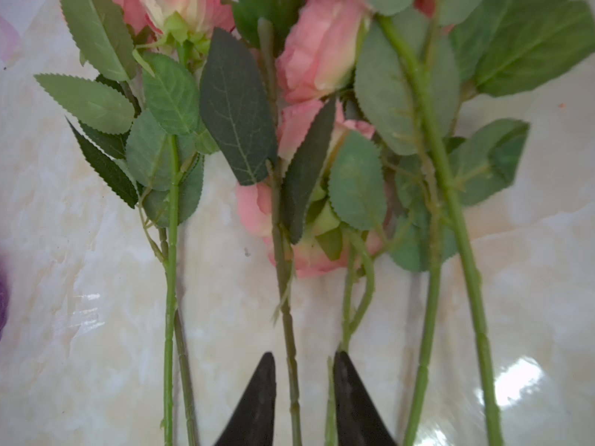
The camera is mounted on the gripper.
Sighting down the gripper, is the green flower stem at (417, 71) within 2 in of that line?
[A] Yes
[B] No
[B]
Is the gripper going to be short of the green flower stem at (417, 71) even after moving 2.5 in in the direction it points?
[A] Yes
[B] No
[B]
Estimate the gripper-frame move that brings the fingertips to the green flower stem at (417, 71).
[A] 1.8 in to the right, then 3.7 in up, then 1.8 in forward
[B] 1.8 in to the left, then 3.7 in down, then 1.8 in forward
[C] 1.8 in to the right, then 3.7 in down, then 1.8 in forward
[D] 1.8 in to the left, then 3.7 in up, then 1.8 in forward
[A]
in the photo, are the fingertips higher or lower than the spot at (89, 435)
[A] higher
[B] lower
[A]
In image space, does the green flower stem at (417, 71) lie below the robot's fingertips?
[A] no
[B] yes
[A]
